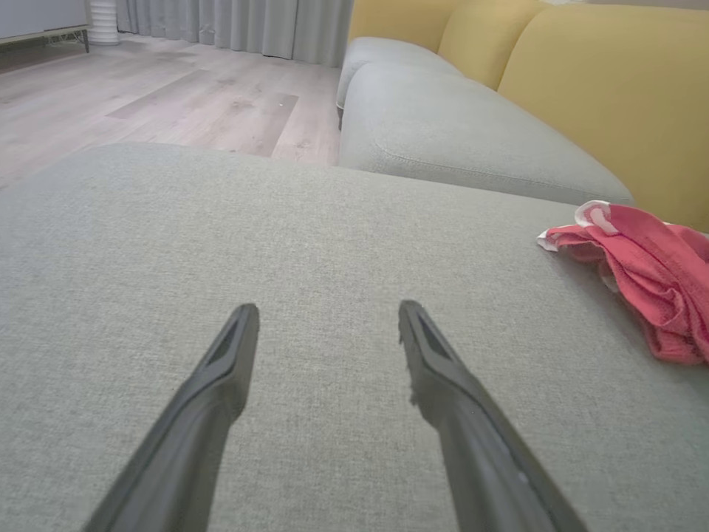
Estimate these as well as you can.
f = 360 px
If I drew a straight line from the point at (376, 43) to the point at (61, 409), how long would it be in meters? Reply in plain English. The Euclidean distance from the point at (376, 43) to the point at (61, 409) measures 2.438 m.
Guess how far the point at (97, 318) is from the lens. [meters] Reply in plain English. The z-distance from the camera to the point at (97, 318) is 0.200 m.
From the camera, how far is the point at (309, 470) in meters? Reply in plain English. The depth of the point at (309, 470) is 0.162 m.
